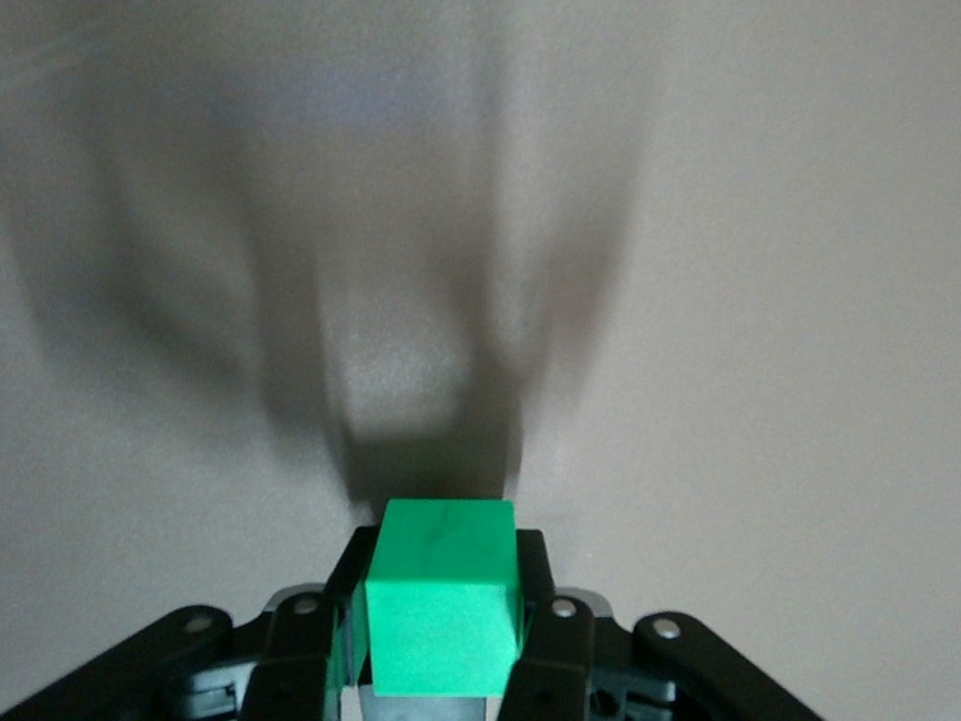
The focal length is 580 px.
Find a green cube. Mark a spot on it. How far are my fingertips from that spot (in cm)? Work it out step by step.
Where the fingertips would meet: at (448, 587), depth ≈ 16.4 cm
Green cube: at (443, 597), depth ≈ 12.8 cm
Ahead = object depth - fingertip depth = 12.8 - 16.4 = -3.6 cm
Right of the fingertips ≈ 0.1 cm
Down from the fingertips ≈ -1.1 cm
Straight-line distance = sqrt(ahead^2 + right^2 + down^2) = sqrt((-3.6)^2 + 0.1^2 + (-1.1)^2) = 3.8 cm
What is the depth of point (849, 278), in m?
0.152
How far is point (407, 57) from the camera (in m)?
0.124
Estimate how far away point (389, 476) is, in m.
0.170
